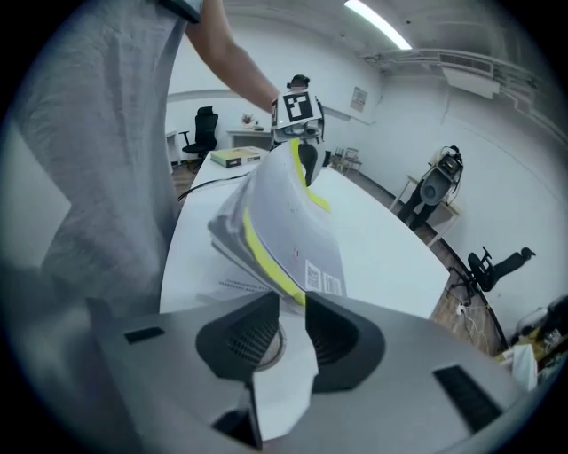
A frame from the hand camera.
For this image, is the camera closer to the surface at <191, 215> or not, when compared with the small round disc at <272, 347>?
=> Nope.
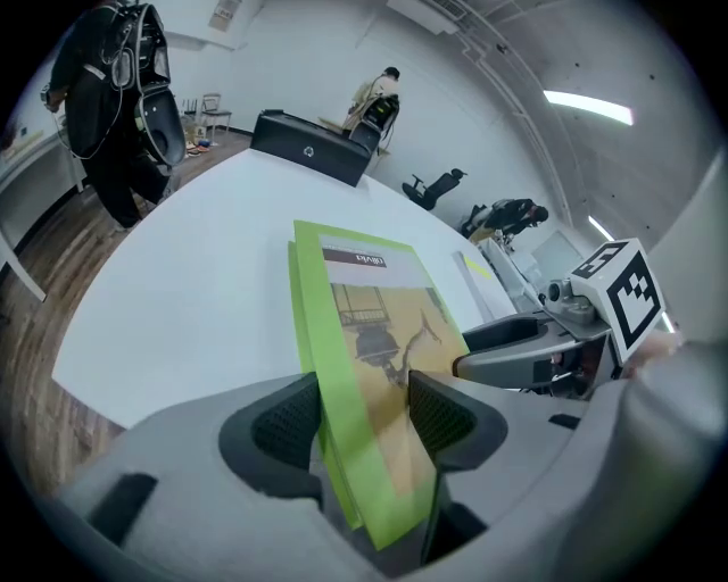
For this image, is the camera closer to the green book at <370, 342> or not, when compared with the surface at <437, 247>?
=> Yep.
